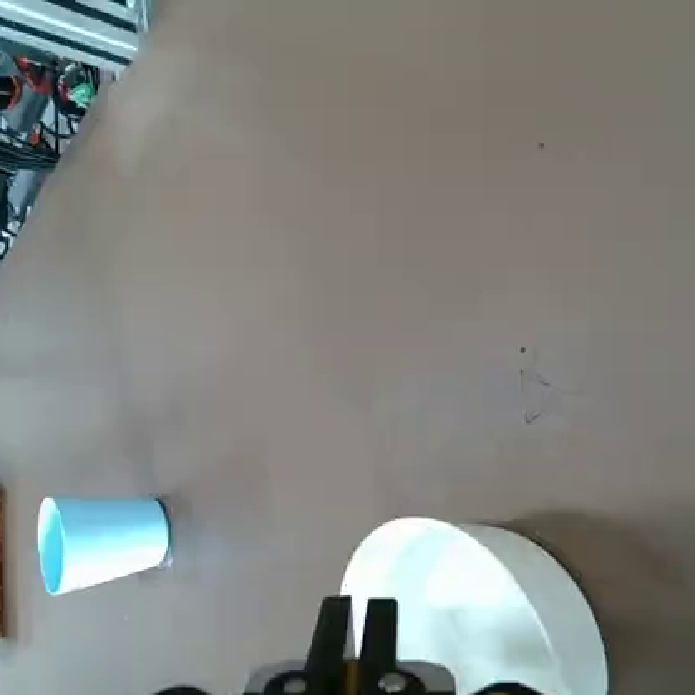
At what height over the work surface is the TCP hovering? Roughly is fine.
12 centimetres

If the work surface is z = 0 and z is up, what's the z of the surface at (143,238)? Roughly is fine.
0 centimetres

